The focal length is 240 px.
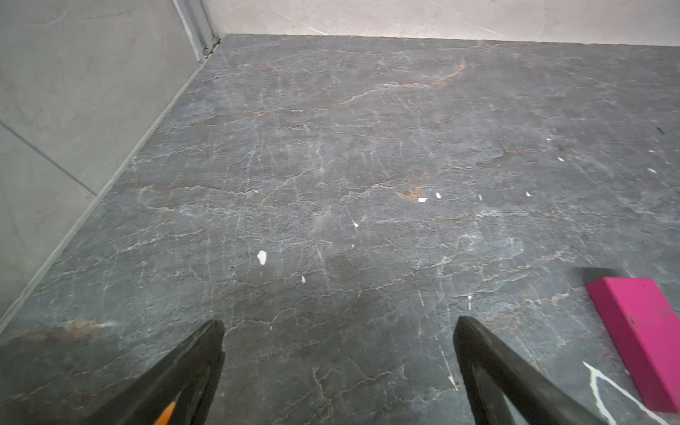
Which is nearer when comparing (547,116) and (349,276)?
(349,276)

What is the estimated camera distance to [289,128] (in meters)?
0.244

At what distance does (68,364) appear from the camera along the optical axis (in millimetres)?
135

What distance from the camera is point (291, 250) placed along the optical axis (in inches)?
6.74

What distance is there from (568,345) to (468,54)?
32.8 centimetres

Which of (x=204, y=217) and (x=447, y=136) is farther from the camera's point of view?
(x=447, y=136)

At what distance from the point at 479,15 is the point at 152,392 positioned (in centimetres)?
47.7

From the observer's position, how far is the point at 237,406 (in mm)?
124

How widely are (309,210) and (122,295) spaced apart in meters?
0.134

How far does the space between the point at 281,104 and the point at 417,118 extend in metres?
0.149

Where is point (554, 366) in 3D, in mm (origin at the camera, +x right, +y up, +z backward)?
(119, -85, -131)

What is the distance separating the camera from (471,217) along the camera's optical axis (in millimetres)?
183

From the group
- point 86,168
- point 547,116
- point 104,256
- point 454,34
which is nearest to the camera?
point 104,256

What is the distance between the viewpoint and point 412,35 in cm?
36.1

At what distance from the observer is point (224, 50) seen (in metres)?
0.342

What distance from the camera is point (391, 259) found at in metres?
0.166

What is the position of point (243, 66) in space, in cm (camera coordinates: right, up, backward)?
(-12.7, 17.0, -31.5)
